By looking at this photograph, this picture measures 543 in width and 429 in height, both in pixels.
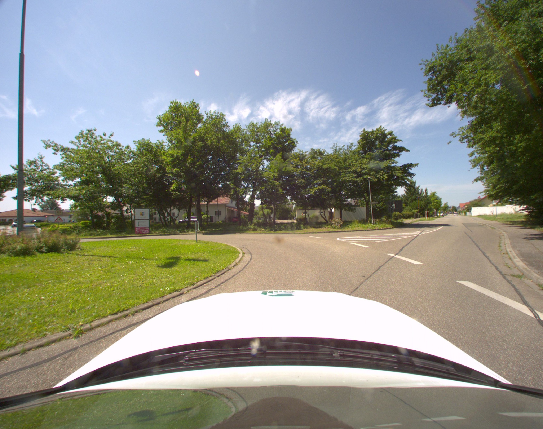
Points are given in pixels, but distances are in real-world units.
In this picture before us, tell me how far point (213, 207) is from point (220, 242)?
34.3 metres

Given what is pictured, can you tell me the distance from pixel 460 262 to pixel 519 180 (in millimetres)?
15779

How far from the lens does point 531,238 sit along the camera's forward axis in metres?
10.3

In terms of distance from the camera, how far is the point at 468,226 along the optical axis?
19168 mm

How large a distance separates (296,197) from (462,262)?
63.4 feet

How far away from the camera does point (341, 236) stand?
13755 millimetres

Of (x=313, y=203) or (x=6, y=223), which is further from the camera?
(x=6, y=223)

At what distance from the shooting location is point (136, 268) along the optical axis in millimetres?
5434

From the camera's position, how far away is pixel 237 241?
12.4m

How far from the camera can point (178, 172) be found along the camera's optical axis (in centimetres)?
1878

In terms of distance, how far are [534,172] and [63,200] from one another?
42.2 m

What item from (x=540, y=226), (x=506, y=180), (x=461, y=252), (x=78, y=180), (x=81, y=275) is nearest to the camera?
(x=81, y=275)

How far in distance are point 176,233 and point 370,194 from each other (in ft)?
69.5

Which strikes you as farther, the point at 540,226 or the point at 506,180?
the point at 506,180

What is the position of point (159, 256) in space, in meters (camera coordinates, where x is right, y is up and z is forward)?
(-3.82, -1.42, 6.72)

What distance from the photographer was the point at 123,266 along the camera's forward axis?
18.1ft

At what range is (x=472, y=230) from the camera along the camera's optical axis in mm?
15272

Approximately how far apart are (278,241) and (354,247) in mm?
4247

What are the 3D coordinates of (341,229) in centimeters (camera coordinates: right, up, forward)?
(587, -145, 1806)

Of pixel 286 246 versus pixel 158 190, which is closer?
pixel 286 246

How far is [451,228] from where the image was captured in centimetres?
1808

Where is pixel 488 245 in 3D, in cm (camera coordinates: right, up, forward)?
(950, -140, 905)

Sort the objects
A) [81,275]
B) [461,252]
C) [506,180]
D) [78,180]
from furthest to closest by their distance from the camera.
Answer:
1. [78,180]
2. [506,180]
3. [461,252]
4. [81,275]
